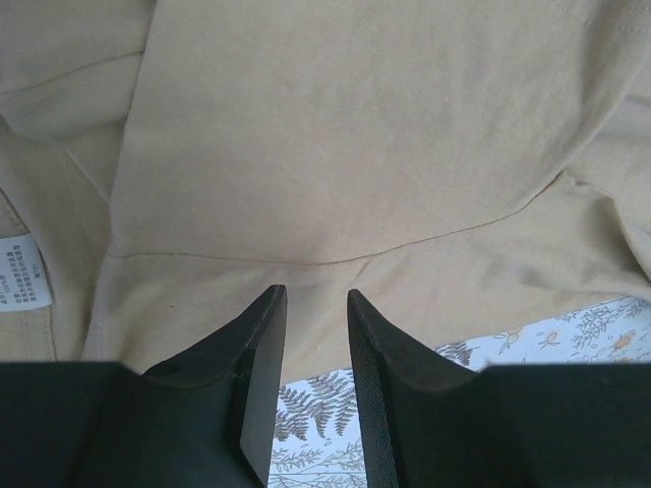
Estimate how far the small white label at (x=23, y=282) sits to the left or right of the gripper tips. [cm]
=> 11.1 centimeters left.
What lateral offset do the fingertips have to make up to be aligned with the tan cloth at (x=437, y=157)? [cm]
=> 5.1 centimeters right.
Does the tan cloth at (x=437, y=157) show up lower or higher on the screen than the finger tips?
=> Higher.
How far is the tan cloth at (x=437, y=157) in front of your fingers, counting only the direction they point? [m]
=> 0.053 meters.
